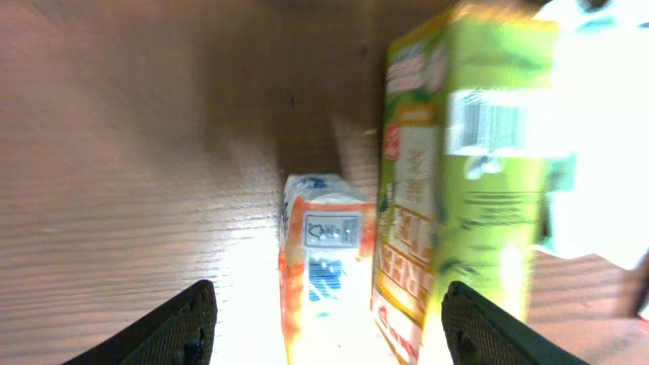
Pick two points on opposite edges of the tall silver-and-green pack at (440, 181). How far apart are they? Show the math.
True size ≈ 6.2 cm
Edges: (382, 178), (543, 189)
Apparent size = sqrt((543 - 382)^2 + (189 - 178)^2) = 161 px
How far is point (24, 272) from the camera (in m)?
0.142
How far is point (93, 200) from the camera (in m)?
0.141
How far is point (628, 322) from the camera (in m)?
0.198
